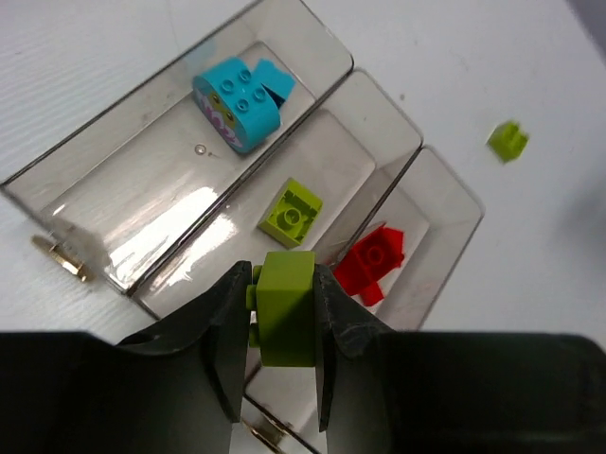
Q: Determine the physical width of the cyan cube at (240, 99). (in millimetres) No need to be exact. Spell it out.
A: sixty-three millimetres
Q: Jaw opening for the yellow-green lego at (295, 207)? (in millimetres) No need to be exact. Spell it out.
A: thirty-six millimetres
Q: How far does the cyan cube at (240, 99) sit from the yellow-green lego at (295, 207)? (in millimetres) No need to be exact. Spell it out.
A: eighty-seven millimetres
